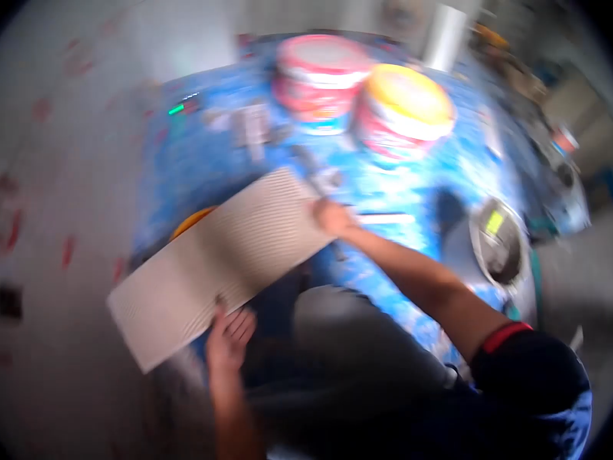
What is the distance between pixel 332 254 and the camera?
757 mm

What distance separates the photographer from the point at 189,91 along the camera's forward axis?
881 millimetres

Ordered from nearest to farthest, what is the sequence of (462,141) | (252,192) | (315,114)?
1. (252,192)
2. (315,114)
3. (462,141)

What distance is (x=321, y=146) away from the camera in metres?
0.966

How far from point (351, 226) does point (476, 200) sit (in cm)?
94.7

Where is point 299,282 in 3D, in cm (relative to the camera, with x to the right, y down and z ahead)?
(-2.1, 16.1, 70.7)

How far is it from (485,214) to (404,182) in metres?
0.355

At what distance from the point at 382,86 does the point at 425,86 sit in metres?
0.177

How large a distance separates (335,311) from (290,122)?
82.2 cm

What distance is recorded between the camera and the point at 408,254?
37.9 cm

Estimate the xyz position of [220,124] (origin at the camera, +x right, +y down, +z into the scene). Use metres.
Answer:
(-0.345, -0.432, 0.847)

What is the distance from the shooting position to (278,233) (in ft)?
1.693

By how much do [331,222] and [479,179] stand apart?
3.590 ft

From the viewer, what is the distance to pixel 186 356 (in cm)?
61.8

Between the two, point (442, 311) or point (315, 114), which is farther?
point (315, 114)

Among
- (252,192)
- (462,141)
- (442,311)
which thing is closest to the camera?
(442,311)

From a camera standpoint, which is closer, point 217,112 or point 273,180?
point 273,180

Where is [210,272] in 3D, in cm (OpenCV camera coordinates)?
(-20.5, 9.1, 46.8)

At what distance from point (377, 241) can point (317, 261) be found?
35.1cm

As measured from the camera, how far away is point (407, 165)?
87.4cm

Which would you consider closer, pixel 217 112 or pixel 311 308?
pixel 311 308

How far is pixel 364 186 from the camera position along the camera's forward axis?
88.1cm

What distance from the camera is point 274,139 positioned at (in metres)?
0.817
